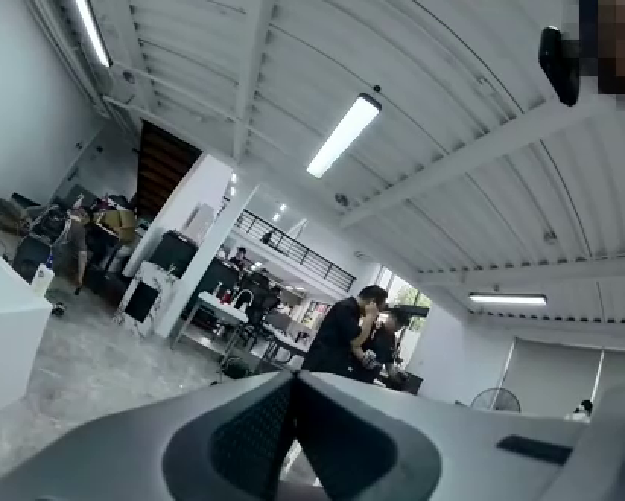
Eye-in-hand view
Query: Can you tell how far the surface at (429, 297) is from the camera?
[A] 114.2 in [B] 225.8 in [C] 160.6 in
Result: [C] 160.6 in
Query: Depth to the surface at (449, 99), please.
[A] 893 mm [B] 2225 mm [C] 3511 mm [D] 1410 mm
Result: [D] 1410 mm
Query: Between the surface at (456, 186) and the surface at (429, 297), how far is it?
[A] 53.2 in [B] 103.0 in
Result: [B] 103.0 in
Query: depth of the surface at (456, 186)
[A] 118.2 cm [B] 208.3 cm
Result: [B] 208.3 cm
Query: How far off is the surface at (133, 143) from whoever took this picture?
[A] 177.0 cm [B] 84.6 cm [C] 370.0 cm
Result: [C] 370.0 cm
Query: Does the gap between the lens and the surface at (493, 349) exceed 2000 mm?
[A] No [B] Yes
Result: [B] Yes
